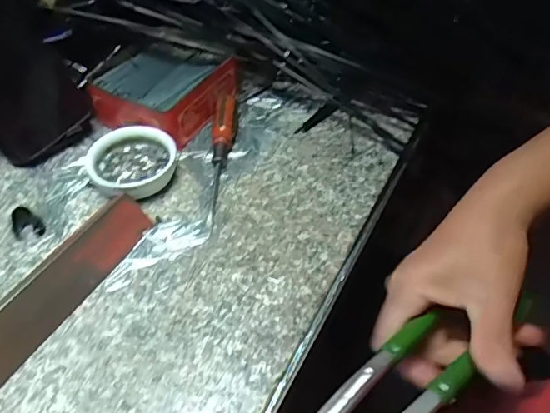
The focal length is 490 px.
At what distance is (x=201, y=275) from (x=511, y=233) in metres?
0.213

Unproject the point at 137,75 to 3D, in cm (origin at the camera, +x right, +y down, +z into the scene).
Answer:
(-13.5, -12.8, 48.2)

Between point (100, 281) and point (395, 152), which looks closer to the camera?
point (100, 281)

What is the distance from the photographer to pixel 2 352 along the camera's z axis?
31.9 centimetres

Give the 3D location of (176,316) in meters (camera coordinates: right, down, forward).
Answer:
(-0.070, 0.078, 0.348)

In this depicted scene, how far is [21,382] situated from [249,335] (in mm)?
148

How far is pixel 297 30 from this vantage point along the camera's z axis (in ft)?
1.594

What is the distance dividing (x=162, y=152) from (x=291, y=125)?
0.134 m

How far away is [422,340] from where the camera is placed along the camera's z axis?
11.50 inches

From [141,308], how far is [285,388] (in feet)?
0.381

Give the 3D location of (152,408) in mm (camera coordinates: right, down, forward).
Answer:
(-76, 125, 305)

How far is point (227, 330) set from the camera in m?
0.341

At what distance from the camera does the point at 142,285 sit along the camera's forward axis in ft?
1.197

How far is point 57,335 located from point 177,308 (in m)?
0.083

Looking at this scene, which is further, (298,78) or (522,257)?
(298,78)

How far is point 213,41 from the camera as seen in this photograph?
1.590 ft

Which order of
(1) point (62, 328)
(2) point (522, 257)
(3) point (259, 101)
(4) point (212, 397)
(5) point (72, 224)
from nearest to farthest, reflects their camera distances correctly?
(2) point (522, 257), (4) point (212, 397), (1) point (62, 328), (5) point (72, 224), (3) point (259, 101)

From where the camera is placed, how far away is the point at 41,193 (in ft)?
1.397

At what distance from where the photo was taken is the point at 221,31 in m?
0.487

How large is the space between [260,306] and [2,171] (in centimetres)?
27.2

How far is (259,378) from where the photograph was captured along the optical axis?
31.8 cm

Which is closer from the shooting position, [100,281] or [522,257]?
[522,257]

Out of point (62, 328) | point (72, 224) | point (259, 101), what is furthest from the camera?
point (259, 101)
